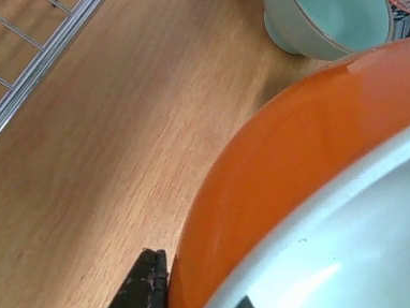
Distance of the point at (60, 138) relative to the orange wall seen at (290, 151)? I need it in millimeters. roughly 202mm
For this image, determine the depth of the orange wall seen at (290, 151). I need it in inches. roughly 2.6in
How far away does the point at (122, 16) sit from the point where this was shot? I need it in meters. roughly 0.290m
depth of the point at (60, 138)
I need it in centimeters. roughly 24.1cm
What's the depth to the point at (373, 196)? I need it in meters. roughly 0.112m
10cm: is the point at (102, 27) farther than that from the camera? yes
